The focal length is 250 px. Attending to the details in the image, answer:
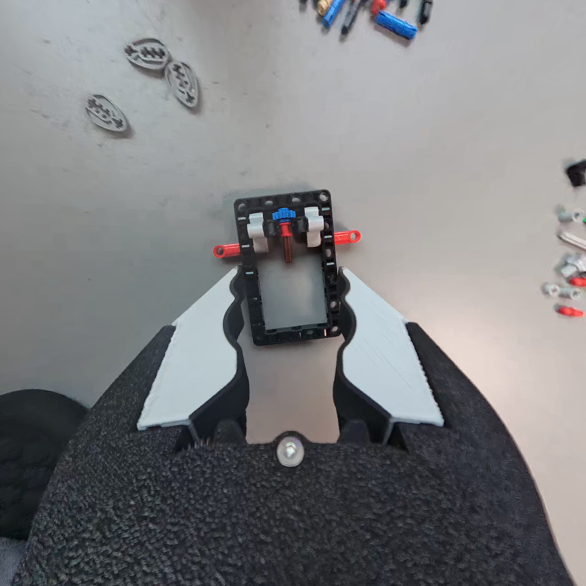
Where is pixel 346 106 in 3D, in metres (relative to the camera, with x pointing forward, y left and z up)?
(0.145, -0.032, 0.110)

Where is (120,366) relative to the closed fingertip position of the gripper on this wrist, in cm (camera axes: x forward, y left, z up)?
(0.7, 11.2, -6.2)

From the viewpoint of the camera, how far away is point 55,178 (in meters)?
0.141

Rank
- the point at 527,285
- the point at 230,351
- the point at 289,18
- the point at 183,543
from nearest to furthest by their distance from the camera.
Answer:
the point at 183,543, the point at 230,351, the point at 289,18, the point at 527,285

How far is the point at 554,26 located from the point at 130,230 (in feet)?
0.915

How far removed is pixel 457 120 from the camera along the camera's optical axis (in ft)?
0.492

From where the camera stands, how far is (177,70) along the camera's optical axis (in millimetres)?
137

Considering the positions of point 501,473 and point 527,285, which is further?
point 527,285

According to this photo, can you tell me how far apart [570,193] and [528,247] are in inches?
1.67

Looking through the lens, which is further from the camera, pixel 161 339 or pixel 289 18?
pixel 289 18

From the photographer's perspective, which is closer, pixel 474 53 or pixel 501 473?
pixel 501 473

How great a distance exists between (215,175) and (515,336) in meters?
0.229

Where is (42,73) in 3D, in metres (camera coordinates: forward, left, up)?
(0.133, 0.136, 0.119)

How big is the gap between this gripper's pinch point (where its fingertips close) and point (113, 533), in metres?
0.128

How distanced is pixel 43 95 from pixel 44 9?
41 millimetres

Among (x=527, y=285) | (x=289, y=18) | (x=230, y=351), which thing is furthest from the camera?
(x=527, y=285)

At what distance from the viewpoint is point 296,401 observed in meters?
0.171

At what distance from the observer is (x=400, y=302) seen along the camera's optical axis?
165 millimetres

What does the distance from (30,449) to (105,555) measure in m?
0.167

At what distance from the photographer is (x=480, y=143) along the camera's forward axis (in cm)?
15.3

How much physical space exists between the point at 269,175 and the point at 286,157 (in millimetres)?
15

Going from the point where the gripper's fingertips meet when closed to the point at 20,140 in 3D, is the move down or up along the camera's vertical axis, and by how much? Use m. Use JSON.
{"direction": "up", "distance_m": 0.070}

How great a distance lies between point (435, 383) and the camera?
0.070 meters

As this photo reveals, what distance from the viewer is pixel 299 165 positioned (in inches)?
5.85

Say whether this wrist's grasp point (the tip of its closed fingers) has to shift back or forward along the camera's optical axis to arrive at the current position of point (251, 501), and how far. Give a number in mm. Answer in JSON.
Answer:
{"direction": "back", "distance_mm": 108}

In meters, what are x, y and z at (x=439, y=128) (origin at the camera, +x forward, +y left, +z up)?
(0.150, -0.089, 0.100)

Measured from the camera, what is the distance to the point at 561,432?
0.187 m
